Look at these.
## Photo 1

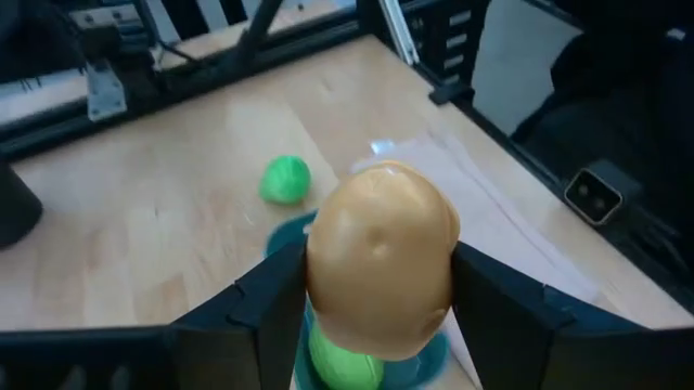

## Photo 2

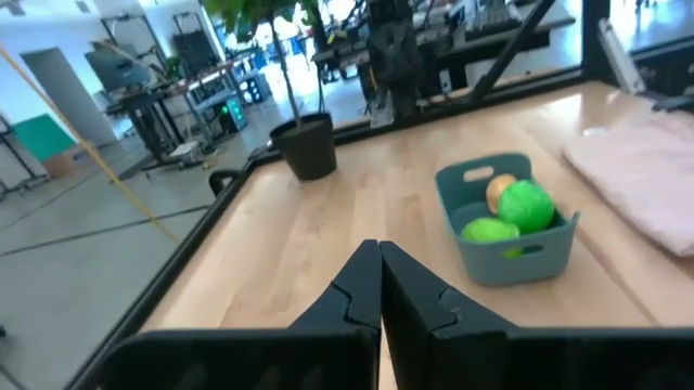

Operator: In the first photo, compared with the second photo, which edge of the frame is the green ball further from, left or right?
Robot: right
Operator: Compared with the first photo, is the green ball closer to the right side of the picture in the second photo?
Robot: yes
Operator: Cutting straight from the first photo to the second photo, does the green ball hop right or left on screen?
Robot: right
